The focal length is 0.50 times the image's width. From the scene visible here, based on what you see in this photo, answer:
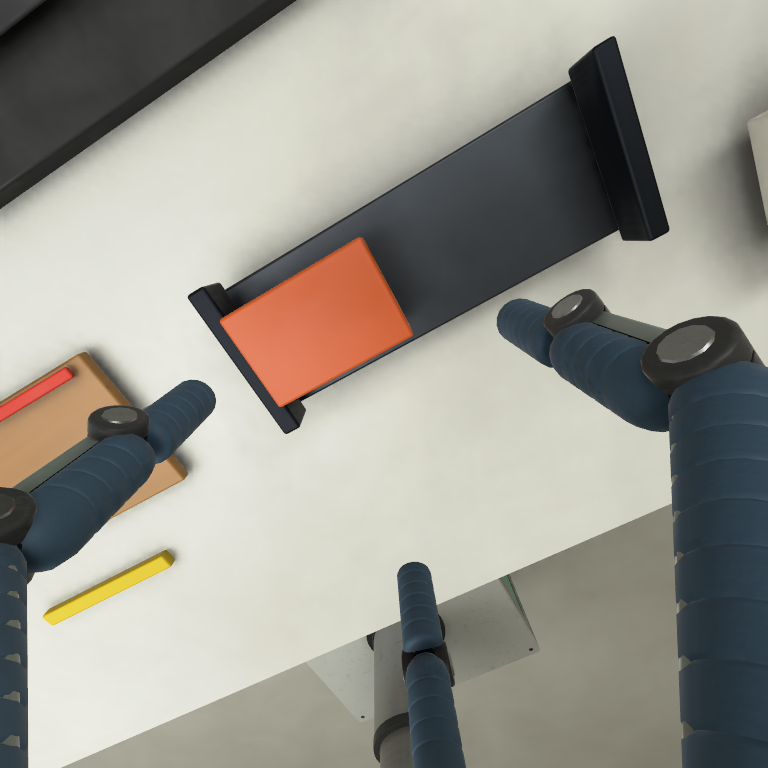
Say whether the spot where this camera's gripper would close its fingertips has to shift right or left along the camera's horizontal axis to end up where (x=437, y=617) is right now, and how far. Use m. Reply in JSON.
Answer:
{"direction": "right", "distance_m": 0.025}

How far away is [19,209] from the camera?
267mm

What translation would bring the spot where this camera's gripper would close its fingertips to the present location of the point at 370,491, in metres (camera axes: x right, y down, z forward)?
(-0.009, 0.070, 0.184)

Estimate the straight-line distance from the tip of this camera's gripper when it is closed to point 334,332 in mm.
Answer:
81

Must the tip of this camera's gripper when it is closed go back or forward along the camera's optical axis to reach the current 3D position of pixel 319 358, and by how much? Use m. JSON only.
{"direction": "forward", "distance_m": 0.063}

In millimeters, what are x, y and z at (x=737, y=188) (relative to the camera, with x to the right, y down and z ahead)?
(241, -133, 276)

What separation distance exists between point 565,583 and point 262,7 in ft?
5.329

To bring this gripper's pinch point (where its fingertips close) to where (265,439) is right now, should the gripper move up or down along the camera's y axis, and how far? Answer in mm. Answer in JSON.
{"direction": "down", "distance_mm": 22}

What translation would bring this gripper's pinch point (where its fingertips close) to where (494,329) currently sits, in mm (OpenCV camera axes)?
(86, -64, 139)

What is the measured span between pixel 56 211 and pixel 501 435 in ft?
1.176

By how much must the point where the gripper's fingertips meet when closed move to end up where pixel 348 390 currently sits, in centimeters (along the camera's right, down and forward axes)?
(-2.5, -1.8, 15.2)

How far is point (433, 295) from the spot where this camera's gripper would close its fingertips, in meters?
0.133

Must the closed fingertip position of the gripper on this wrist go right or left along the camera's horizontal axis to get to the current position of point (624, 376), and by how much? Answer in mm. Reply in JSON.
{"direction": "right", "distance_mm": 49}

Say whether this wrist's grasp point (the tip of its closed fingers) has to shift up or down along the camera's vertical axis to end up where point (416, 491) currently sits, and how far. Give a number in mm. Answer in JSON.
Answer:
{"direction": "down", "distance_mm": 70}

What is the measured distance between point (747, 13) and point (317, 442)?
0.395 m

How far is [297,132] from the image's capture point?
0.844 ft

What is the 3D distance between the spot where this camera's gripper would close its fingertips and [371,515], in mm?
214

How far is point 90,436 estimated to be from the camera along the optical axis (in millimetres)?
110

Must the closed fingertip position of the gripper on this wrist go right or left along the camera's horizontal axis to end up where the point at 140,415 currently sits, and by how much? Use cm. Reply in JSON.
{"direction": "left", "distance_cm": 6.8}

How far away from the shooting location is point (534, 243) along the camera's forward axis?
255mm
